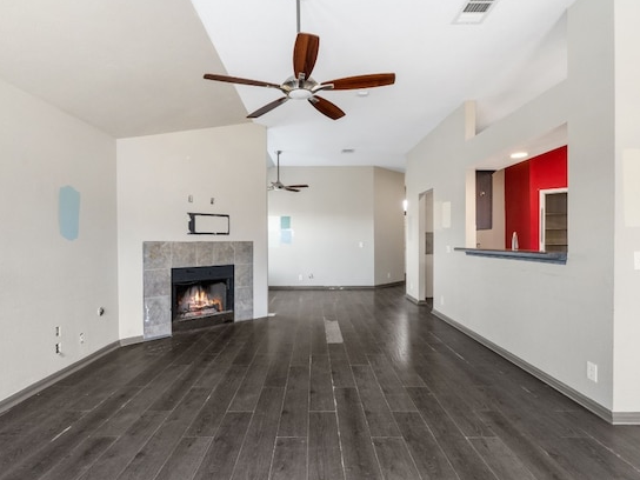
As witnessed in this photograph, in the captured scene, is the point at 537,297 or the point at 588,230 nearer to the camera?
the point at 588,230

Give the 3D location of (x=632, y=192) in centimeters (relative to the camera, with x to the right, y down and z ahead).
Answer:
(206, -31, 217)

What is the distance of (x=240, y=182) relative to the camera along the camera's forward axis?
489cm

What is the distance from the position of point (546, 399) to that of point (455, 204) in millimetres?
2654

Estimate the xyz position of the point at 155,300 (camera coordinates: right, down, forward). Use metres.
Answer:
(-2.13, 0.78, 4.14)

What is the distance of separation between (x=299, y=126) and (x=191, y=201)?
2.01m

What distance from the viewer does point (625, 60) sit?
2148 millimetres

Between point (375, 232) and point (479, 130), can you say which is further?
point (375, 232)

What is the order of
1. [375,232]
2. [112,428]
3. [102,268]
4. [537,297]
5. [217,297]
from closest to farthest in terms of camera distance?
[112,428]
[537,297]
[102,268]
[217,297]
[375,232]

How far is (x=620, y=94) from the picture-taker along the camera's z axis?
7.09 feet

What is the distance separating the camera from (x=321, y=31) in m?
2.67

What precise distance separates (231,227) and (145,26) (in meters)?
2.87

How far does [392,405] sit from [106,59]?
3.52m

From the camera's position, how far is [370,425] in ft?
7.15

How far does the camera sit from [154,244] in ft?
13.6

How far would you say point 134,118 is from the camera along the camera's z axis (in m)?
3.52

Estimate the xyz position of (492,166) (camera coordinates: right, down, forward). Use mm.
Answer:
(2163, -926, 4095)

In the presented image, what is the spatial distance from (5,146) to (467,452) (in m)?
3.82

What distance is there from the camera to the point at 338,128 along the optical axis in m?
5.16

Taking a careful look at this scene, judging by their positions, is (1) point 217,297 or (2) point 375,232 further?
(2) point 375,232

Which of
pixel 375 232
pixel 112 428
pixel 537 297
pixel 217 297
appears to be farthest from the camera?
pixel 375 232

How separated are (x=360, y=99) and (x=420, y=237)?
316cm

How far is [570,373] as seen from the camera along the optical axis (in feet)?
8.38
